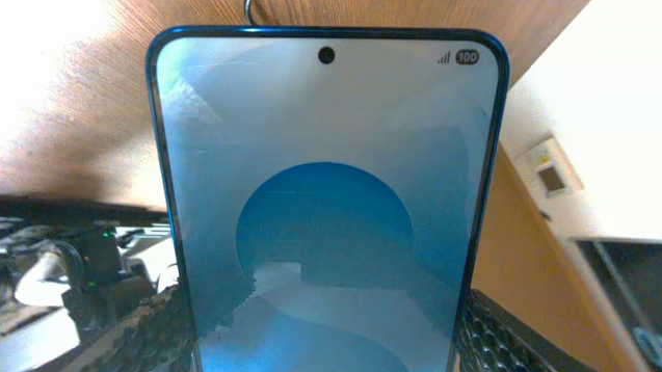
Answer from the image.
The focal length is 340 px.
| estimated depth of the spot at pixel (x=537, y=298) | 834mm. |
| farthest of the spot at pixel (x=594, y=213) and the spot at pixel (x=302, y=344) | The spot at pixel (x=594, y=213). |
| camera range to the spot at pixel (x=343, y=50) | 70mm. |
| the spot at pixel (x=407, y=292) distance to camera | 89mm. |
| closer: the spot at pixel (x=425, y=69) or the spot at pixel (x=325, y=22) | The spot at pixel (x=425, y=69). |
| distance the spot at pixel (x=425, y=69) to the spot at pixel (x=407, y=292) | 56mm. |
